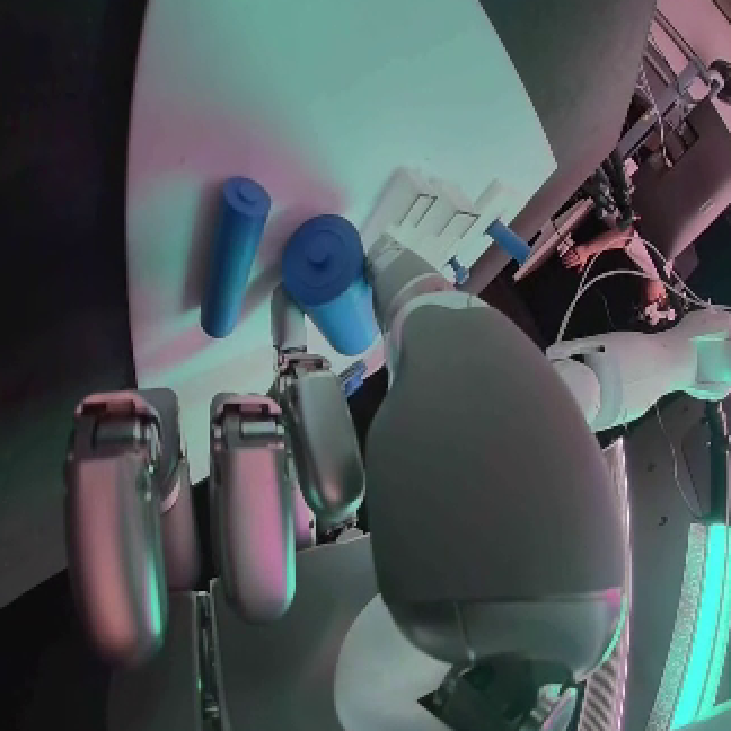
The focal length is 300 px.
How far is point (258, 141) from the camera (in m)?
0.074
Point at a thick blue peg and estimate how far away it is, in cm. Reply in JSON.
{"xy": [335, 285], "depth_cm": 12.0}
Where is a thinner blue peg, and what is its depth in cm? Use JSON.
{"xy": [233, 258], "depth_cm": 8.2}
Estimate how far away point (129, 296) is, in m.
0.080
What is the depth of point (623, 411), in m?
0.328
